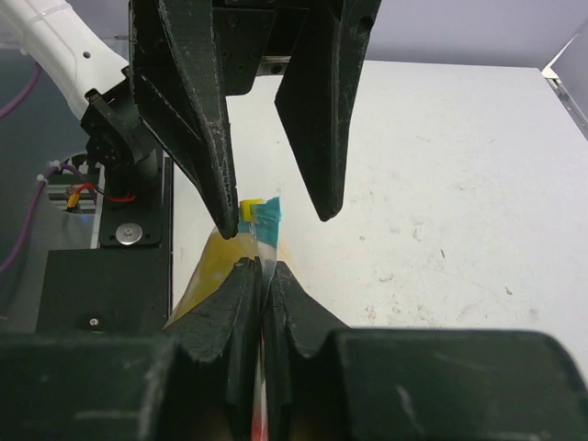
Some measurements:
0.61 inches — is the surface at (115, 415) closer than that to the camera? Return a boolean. false
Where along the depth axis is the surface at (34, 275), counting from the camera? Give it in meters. approx. 0.416 meters
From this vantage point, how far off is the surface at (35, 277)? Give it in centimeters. approx. 41.4 centimeters
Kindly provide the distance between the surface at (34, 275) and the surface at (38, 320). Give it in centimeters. approx. 5.4 centimeters
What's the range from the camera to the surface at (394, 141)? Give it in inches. approx. 24.9 inches
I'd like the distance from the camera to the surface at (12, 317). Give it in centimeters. approx. 39.0 centimeters
